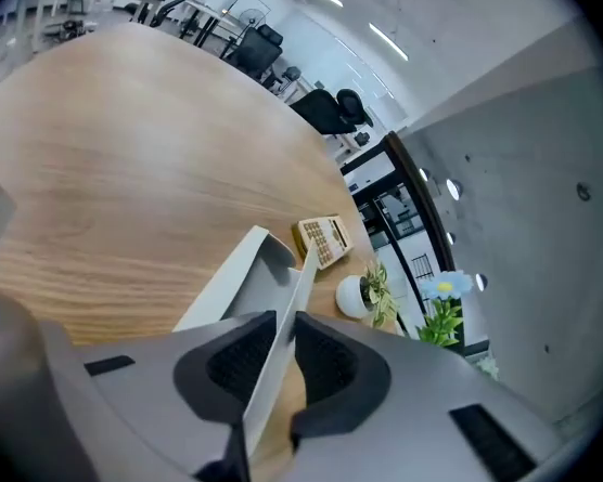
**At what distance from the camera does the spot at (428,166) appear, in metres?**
4.661 metres

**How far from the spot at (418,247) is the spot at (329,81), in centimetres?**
733.4 centimetres

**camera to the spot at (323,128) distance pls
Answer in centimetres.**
107.9 centimetres

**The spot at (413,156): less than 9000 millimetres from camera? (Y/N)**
Y

